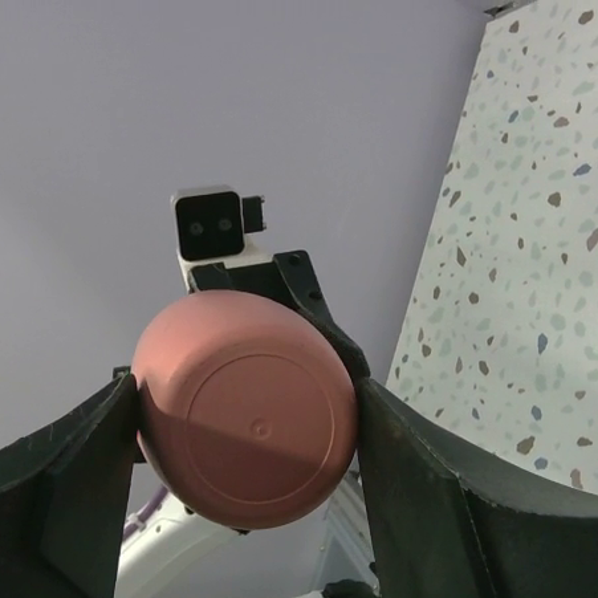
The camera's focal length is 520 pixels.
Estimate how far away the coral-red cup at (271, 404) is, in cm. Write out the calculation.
Actual size ≈ 5.4 cm
Edge pixels: (144, 420), (355, 394)
Size in pixels = √((355 - 144)² + (420 - 394)²) = 213 px
Distance from the camera = focal length · actual size / size in pixels = 520 · 5.4 / 213 = 13.2 cm
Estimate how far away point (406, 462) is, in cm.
9.5
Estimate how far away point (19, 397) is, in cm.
70.4
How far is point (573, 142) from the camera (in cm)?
55.2
